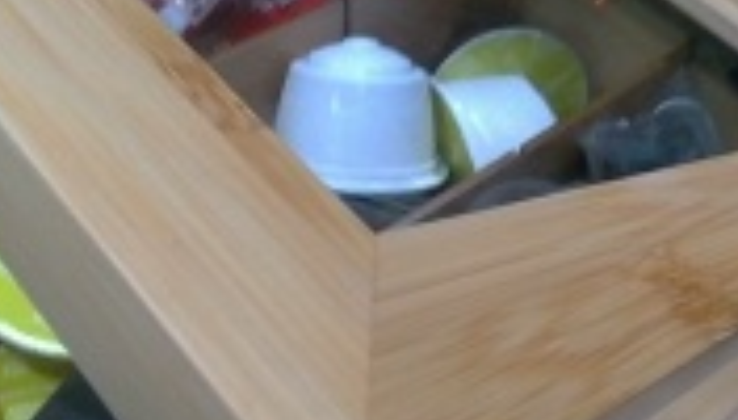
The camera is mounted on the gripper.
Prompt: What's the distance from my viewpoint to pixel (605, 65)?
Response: It's 28.2 cm away.

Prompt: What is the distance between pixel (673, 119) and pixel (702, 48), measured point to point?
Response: Straight line: 3.4 cm.

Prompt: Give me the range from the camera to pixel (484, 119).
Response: Depth: 24.4 cm.

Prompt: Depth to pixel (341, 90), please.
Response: 23.7 cm.

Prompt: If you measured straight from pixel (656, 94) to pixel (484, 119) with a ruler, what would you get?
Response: Estimated: 4.8 cm.

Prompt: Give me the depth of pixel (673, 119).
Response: 23.2 cm from the camera.

